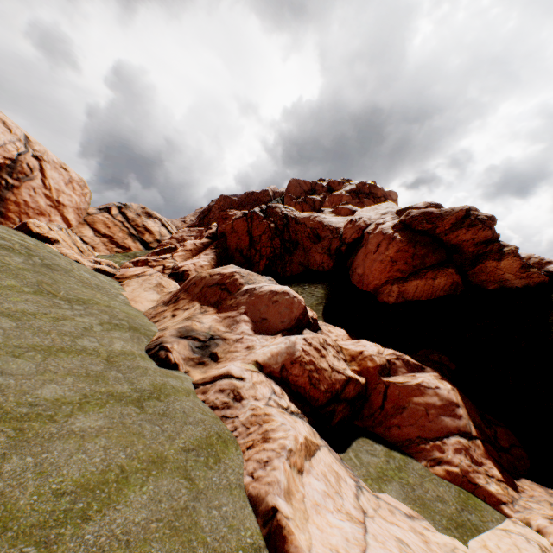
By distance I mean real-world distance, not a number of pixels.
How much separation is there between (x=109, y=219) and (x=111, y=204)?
6.96 m

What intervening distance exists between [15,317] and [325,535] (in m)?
13.5

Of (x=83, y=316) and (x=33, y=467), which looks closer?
(x=33, y=467)

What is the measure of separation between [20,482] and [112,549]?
8.10ft

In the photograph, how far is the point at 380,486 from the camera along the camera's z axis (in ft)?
38.2

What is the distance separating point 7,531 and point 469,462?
1688 centimetres

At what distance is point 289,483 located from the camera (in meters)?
7.83

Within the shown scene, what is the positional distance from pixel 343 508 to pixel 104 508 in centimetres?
637

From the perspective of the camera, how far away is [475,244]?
987 inches

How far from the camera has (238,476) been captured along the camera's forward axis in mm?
8016

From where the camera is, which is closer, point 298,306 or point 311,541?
point 311,541

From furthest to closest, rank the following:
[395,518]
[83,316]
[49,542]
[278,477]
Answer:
[83,316]
[395,518]
[278,477]
[49,542]

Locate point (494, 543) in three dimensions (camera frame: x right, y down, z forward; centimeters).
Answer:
(788, 966, 998)

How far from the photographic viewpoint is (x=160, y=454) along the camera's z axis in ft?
25.2

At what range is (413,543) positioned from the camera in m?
8.41

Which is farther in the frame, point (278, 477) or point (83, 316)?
point (83, 316)

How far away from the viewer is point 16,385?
8.13m

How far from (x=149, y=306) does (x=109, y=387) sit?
14373 millimetres

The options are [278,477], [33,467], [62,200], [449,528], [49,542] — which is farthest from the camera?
[62,200]

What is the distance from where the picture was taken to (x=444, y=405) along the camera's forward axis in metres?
15.2

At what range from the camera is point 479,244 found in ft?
82.0

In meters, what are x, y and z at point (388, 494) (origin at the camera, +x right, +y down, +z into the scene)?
(4.57, 8.91, 11.29)

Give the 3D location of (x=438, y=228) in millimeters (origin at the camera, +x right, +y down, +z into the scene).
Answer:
(15326, -4536, 26156)
